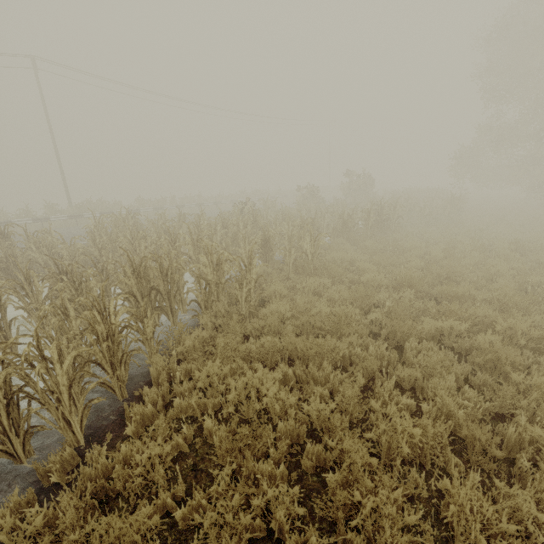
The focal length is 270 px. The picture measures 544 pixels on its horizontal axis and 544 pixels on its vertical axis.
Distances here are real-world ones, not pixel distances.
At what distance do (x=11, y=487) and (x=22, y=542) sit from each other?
107 cm

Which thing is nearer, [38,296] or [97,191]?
[38,296]

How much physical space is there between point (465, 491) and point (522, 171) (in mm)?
28184

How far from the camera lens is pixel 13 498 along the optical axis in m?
2.76

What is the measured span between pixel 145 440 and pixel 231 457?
1124 mm

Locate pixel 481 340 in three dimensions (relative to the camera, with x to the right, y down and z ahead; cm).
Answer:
(359, 117, 466)

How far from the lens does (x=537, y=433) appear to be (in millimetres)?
2959

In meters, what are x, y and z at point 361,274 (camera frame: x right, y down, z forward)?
(2.84, 0.07, 8.62)

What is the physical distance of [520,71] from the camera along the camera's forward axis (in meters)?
20.4

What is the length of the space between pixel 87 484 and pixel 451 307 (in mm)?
6312

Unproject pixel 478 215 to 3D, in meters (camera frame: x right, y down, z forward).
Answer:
(13.99, -3.82, 18.39)

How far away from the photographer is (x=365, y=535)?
2.44 metres

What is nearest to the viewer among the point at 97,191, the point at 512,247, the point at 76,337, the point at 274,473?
the point at 274,473

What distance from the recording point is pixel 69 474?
126 inches

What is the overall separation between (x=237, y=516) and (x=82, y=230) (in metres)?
18.9

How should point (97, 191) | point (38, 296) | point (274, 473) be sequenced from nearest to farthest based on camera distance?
point (274, 473), point (38, 296), point (97, 191)

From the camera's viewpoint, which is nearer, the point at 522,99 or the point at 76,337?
the point at 76,337

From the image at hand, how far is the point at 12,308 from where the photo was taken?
8258mm

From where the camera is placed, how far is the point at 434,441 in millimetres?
2986

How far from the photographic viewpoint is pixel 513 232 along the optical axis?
12773mm

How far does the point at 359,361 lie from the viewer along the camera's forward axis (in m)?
4.42

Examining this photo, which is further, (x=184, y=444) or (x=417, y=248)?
(x=417, y=248)

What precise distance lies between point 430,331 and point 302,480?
369 centimetres
